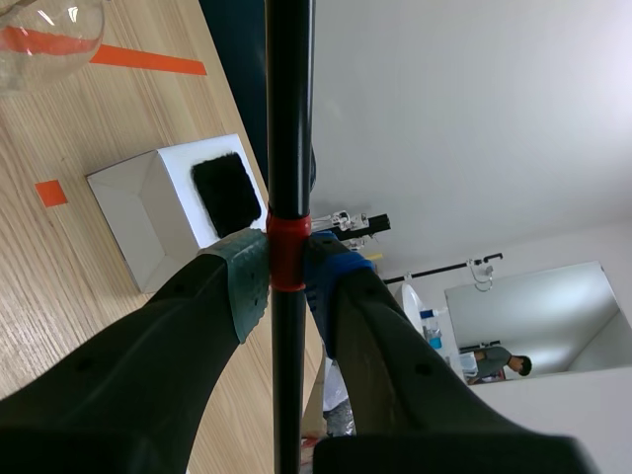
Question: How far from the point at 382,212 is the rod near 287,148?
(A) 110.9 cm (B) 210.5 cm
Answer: B

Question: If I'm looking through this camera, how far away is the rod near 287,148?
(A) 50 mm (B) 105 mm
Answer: B

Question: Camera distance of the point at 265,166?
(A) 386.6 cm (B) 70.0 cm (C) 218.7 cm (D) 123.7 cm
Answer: B

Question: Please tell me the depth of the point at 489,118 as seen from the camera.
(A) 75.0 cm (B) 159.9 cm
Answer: B

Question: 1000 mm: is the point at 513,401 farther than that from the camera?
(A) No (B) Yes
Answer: B

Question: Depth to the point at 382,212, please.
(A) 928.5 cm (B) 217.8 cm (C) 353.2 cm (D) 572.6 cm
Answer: B

